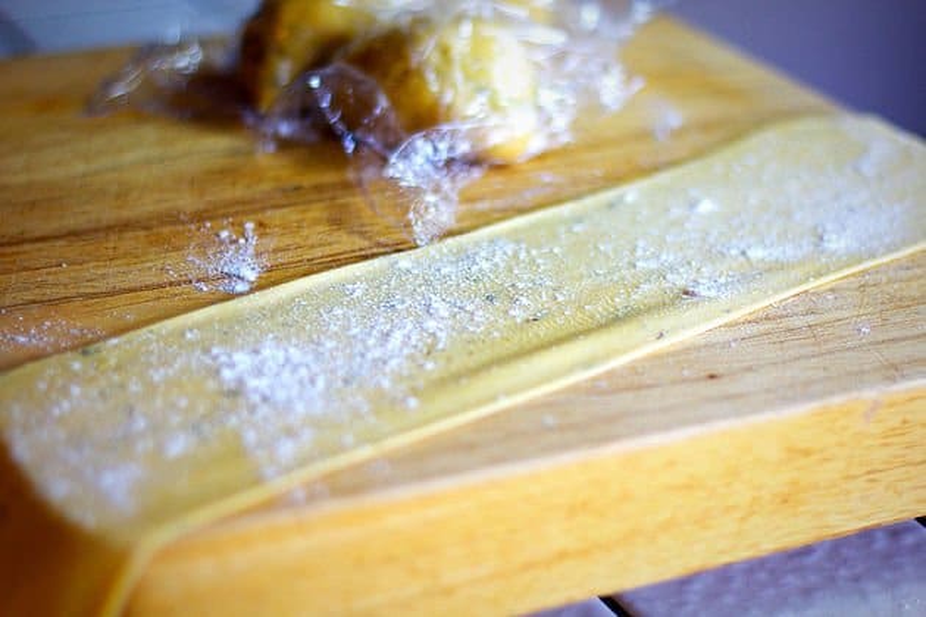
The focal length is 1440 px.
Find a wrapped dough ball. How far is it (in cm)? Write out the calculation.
Position in the image: (457, 81)
Opposite edges: (362, 41), (538, 119)
Apparent size = sqrt((538 - 362)^2 + (119 - 41)^2) = 193 px
Physical size ≈ 7.5 cm
Depth = focal length * physical size / apparent size = 1440 * 7.5 / 193 = 56.0 cm
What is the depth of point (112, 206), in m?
0.527
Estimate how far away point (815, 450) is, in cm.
43.8
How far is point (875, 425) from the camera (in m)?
0.442
